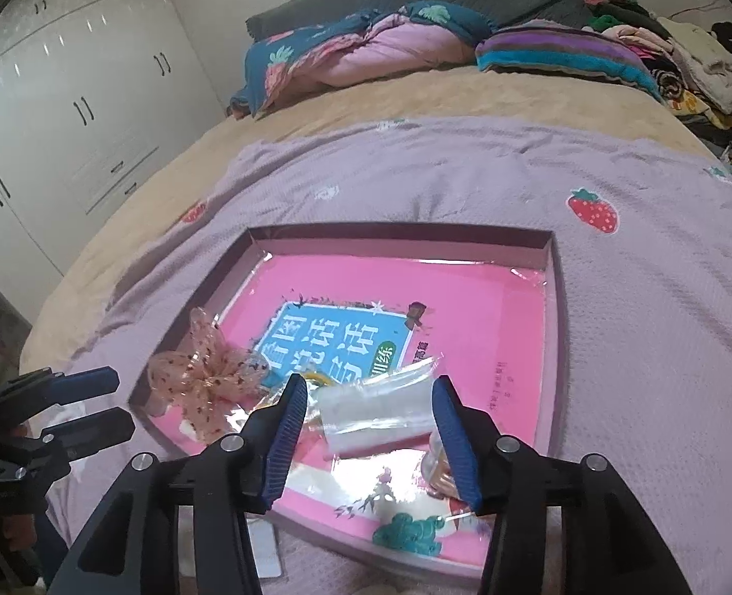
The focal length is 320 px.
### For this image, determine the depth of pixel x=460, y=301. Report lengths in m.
Close to 0.230 m.

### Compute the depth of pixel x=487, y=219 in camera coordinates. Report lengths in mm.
Somewhere near 278 mm.

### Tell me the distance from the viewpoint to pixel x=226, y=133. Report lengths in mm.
Close to 1127 mm.

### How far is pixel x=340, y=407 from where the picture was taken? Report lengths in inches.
That's 7.0 in.

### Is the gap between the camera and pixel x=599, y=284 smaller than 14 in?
yep

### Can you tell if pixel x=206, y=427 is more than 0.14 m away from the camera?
yep

